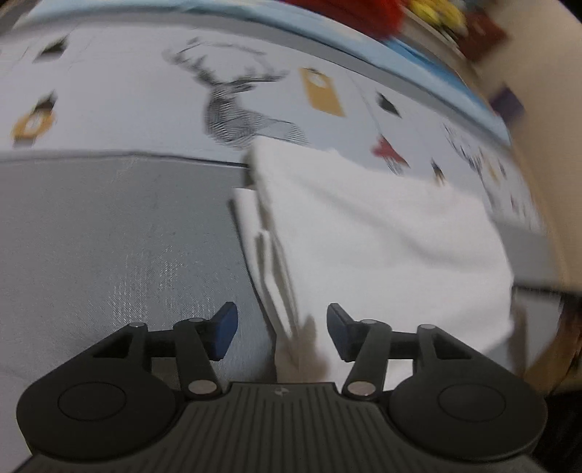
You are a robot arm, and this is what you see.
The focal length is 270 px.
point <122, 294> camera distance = 0.173 m
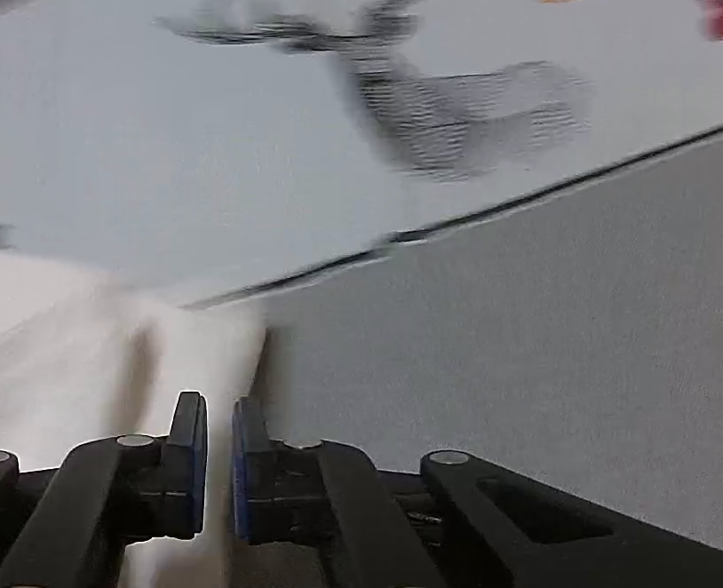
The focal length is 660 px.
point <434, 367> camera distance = 0.246 m
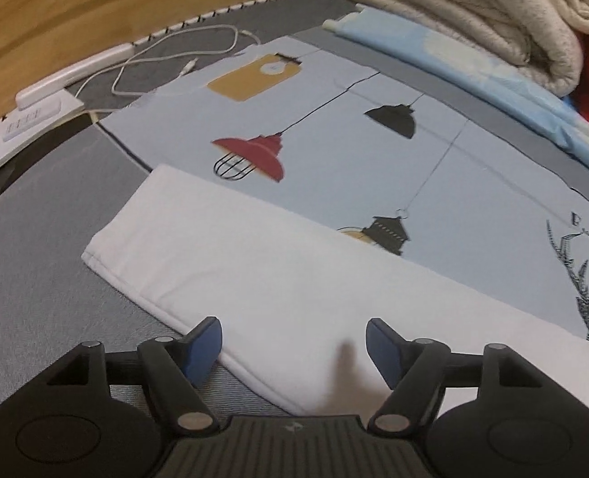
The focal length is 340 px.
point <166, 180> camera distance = 0.266 m
